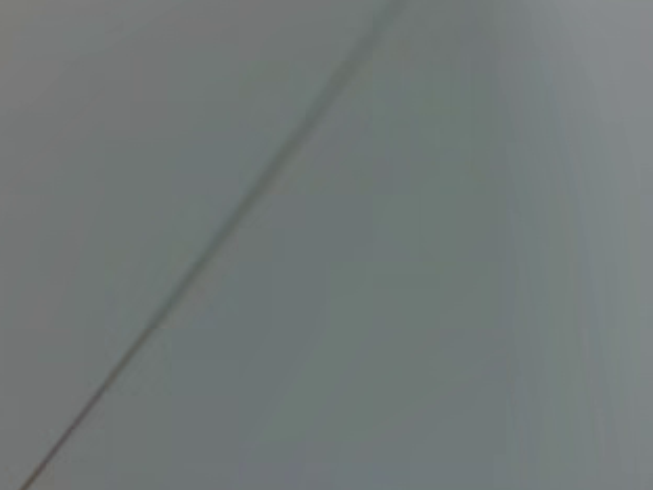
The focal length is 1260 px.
Need the farther of the spot at (116, 262) and the spot at (559, 415) from the camera.
Options: the spot at (116, 262) | the spot at (559, 415)
=> the spot at (116, 262)
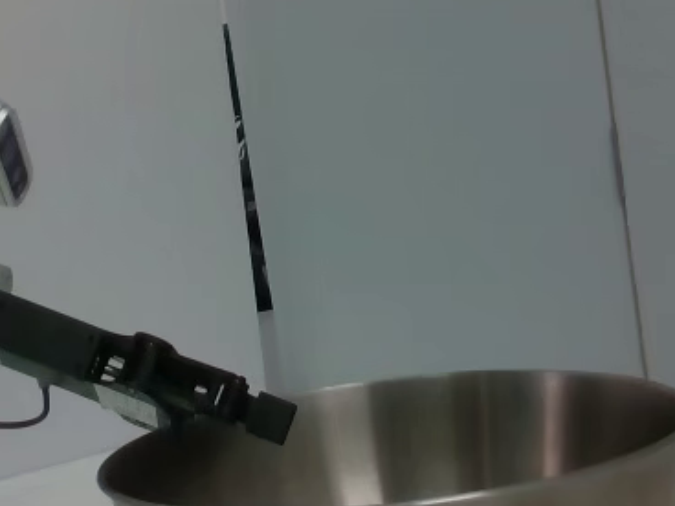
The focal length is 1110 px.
Need the farther of the spot at (241, 307) and the spot at (512, 417) from the camera.
Options: the spot at (241, 307) | the spot at (512, 417)
=> the spot at (241, 307)
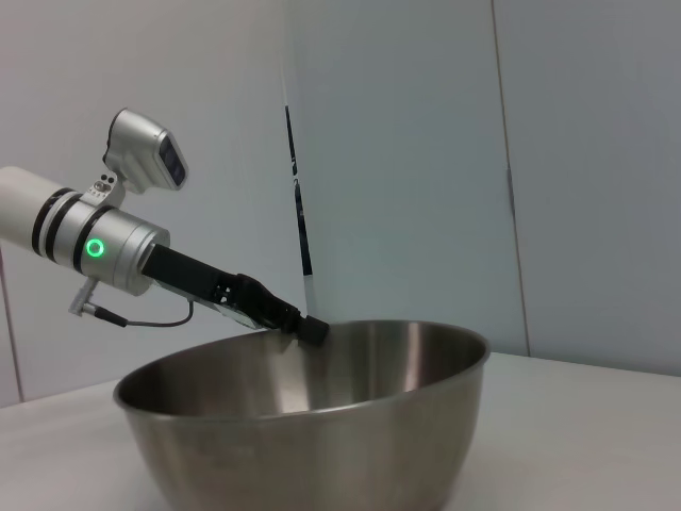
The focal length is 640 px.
Need the farther of the spot at (548, 431) and the spot at (172, 37) from the camera.
Options: the spot at (172, 37) | the spot at (548, 431)
=> the spot at (172, 37)
